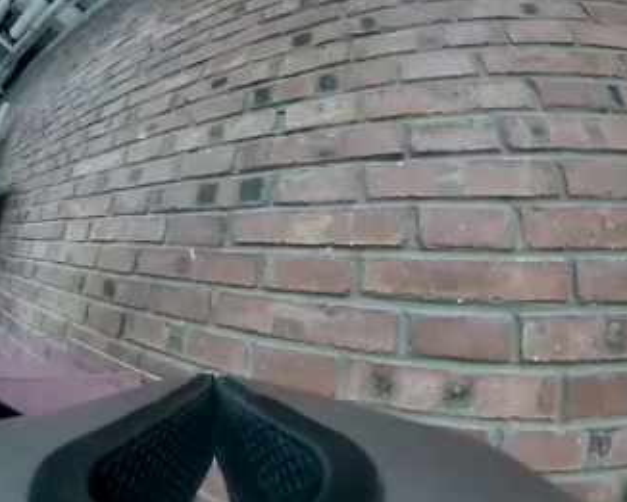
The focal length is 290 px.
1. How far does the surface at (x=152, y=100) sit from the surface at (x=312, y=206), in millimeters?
484
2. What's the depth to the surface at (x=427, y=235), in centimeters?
34.3
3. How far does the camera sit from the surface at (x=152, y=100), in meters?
0.543
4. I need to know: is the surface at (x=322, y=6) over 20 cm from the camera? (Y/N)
Y
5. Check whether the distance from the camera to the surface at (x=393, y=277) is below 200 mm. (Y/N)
N
